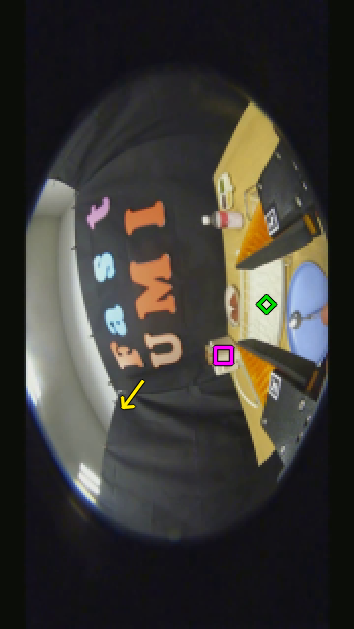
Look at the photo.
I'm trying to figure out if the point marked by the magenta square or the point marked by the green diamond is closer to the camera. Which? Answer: the point marked by the green diamond
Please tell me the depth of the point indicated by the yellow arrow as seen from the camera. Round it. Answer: 40 inches
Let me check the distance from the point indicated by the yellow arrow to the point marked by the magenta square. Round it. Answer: 39 inches
